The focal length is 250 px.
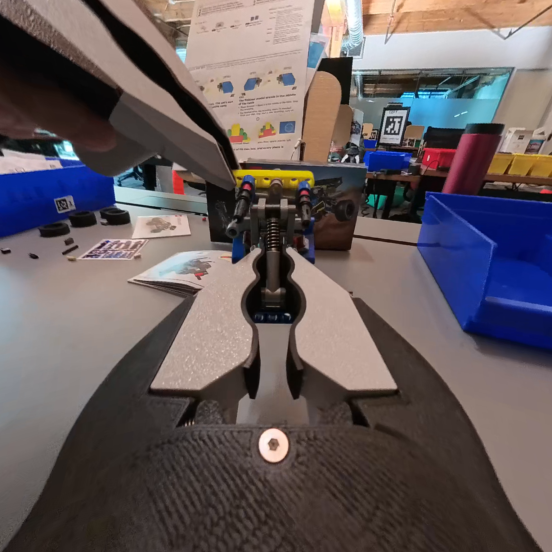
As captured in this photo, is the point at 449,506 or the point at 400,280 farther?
the point at 400,280

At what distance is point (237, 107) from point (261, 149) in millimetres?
108

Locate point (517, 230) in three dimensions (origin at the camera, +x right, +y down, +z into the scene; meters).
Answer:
(0.426, -0.080, 0.443)

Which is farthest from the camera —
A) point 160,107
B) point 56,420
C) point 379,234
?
point 379,234

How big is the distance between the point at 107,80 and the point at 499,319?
0.337 meters

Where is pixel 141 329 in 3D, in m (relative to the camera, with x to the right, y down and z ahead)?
(-0.138, 0.055, 0.255)

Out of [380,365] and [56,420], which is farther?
[56,420]

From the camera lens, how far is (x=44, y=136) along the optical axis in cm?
249.1

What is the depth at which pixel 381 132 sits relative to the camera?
238.8 centimetres

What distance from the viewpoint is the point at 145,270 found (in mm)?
361

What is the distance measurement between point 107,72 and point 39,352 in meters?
0.247

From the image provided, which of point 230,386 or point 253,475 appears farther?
point 230,386

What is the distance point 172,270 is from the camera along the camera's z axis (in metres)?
0.345

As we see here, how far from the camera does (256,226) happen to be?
13.7 cm

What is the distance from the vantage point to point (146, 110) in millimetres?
98

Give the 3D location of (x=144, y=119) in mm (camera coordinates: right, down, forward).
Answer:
(-53, -63, 99)

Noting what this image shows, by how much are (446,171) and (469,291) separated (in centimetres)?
153.7

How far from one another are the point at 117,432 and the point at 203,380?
0.066 ft

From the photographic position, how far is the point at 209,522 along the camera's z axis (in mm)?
41

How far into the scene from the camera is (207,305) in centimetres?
9.0

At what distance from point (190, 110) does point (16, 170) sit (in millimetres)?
724

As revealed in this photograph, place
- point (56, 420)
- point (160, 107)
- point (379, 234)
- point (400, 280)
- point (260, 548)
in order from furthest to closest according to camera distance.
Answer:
point (379, 234) > point (400, 280) > point (56, 420) > point (160, 107) > point (260, 548)

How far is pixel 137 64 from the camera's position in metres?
0.116
